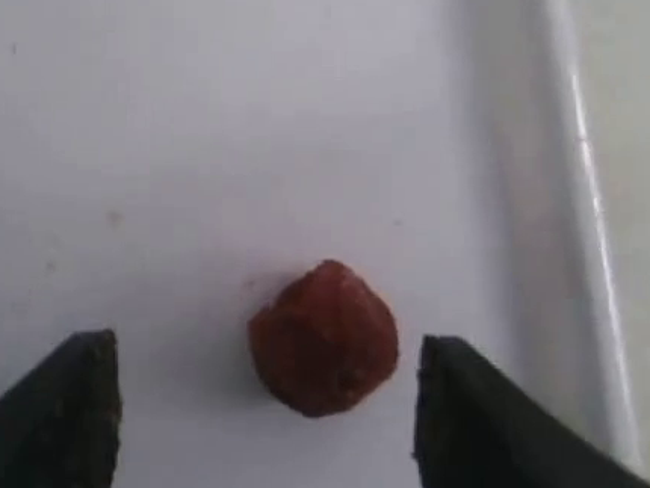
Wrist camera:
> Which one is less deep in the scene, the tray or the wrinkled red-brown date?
The wrinkled red-brown date is closer.
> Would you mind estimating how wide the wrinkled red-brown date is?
Around 29 millimetres across.
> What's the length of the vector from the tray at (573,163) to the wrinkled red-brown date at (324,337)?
Just about 72 millimetres.
